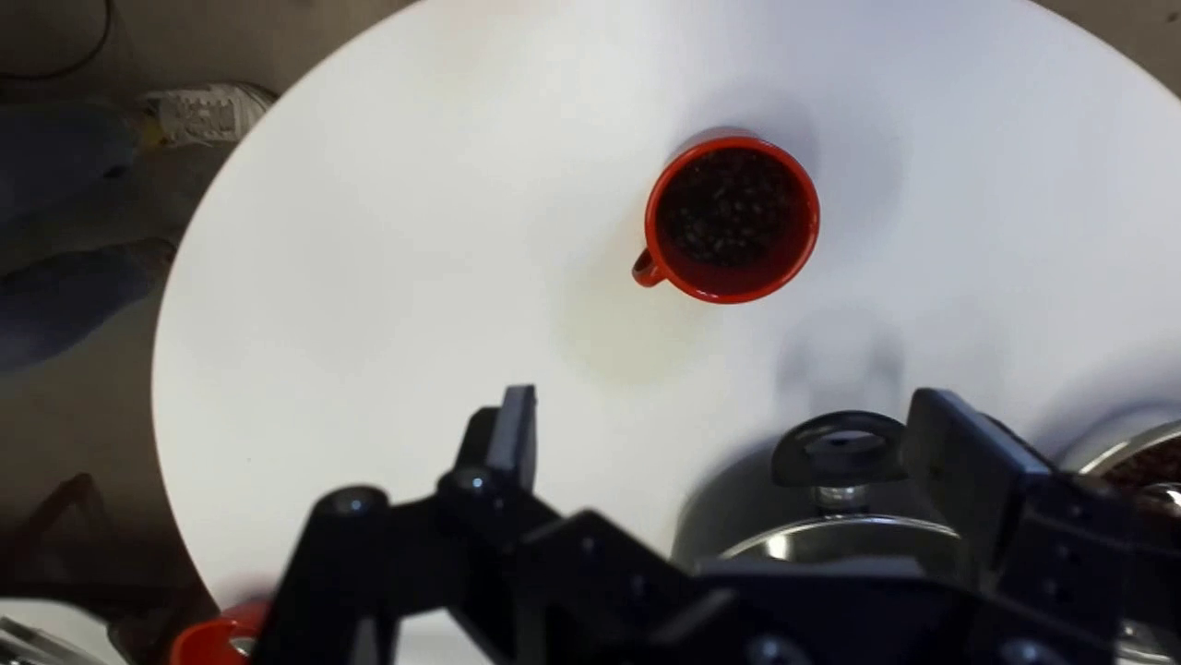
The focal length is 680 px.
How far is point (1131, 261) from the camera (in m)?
0.427
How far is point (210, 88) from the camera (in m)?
1.043
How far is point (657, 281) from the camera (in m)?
0.440
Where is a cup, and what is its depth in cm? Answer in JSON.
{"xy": [723, 284], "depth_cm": 39.2}
